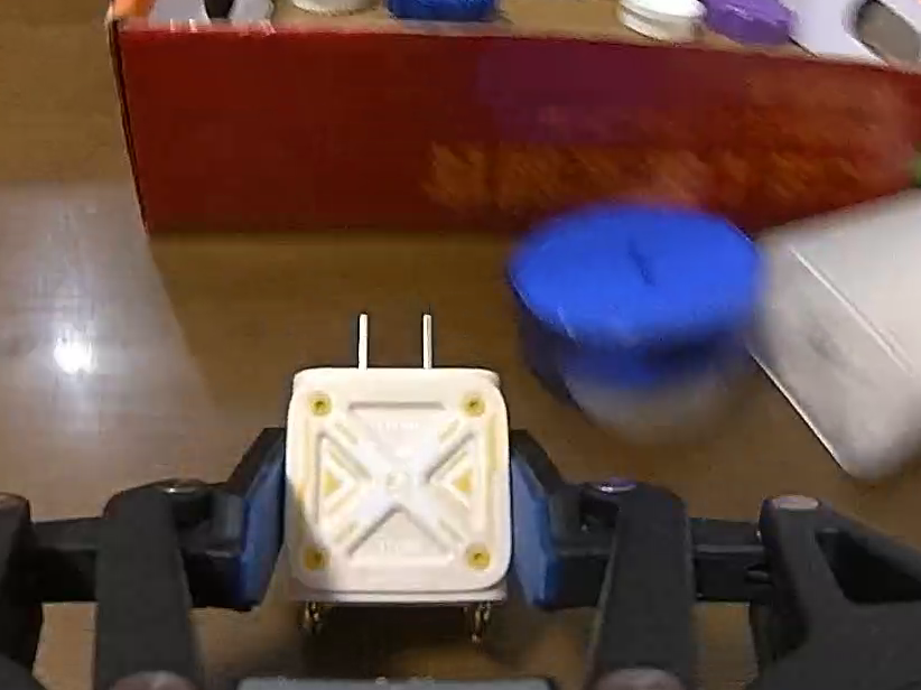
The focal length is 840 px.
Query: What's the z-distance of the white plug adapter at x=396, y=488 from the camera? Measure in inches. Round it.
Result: 5
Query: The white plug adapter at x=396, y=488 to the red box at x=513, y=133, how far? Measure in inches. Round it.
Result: 5
